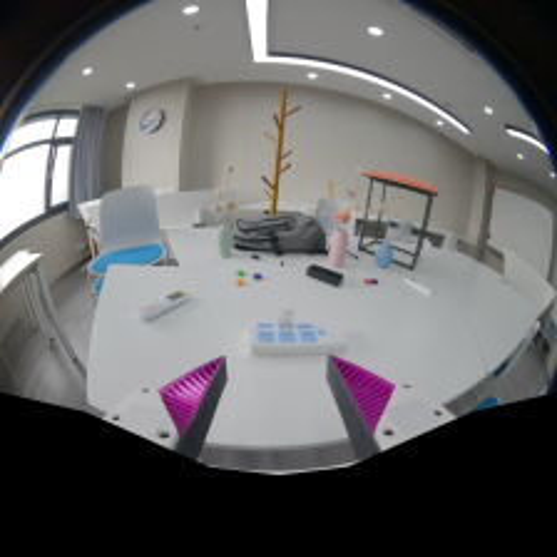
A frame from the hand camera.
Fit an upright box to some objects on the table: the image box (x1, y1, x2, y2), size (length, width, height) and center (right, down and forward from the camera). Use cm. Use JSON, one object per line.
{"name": "white power strip", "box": [249, 323, 346, 356], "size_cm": [20.6, 5.9, 3.1], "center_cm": [4.0, 13.7, 45.8]}

